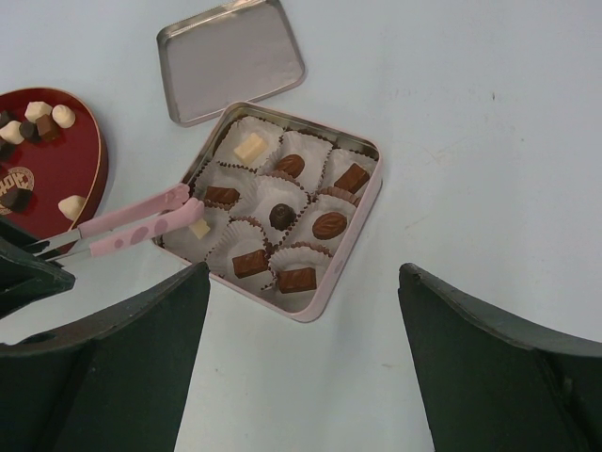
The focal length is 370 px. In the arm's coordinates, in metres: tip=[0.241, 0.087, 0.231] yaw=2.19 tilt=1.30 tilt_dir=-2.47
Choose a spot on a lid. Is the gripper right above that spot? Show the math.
Lid: at (235, 52)
Spot straight below the gripper: (349, 334)
Error right in the picture ≈ -0.134 m
Error up in the picture ≈ 0.373 m
Picture right, in the arm's axes = (cos(yaw), sin(yaw)) = (cos(2.19), sin(2.19)) = (-0.580, 0.814)
Picture up, in the arm's axes = (-sin(yaw), cos(yaw)) = (-0.814, -0.580)
Move = error right × picture right + error up × picture up = -0.134 × (-0.580, 0.814) + 0.373 × (-0.814, -0.580) = (-0.226, -0.325) m
Target = tip + move = (0.241, 0.087) + (-0.226, -0.325) = (0.015, -0.238) m
Length of the move = √((-0.226)² + (-0.325)²) = 0.396 m
Lined up (within 0.02 m)? 0.396 ≥ 0.02, so no
